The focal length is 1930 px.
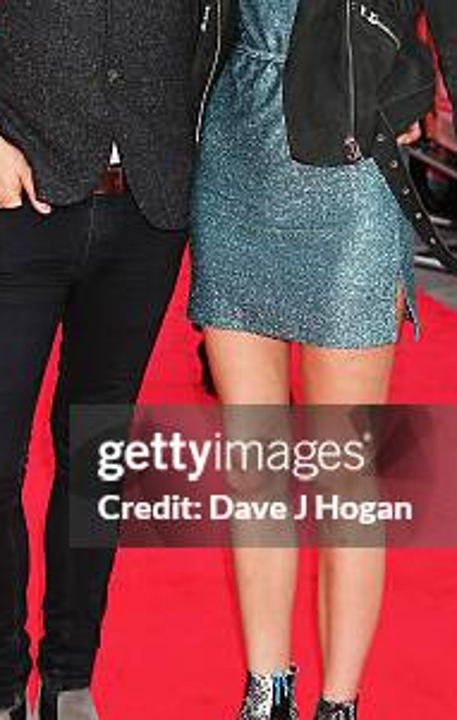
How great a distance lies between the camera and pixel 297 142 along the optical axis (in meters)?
3.16

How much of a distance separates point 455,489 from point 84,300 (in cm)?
226

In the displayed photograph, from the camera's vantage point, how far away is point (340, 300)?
3251 mm

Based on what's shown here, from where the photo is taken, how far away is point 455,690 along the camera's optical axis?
4.11 m

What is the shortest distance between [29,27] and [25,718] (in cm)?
130

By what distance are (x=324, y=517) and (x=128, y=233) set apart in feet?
1.98

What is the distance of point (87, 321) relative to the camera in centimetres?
339

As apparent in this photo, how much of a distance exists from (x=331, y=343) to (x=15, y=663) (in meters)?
0.83

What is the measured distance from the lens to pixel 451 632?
4.42 m

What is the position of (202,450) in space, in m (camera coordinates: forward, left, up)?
(5.38, 0.07, -0.25)

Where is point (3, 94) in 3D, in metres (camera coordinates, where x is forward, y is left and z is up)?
(3.20, 0.38, 0.44)

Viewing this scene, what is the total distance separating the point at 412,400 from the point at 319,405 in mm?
3073

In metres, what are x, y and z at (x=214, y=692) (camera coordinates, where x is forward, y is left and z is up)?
(4.05, 0.03, -0.69)

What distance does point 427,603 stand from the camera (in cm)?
459

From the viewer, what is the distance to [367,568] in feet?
11.2

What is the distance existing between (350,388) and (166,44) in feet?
2.18

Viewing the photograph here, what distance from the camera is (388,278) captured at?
3286 mm

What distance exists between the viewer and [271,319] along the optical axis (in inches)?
130
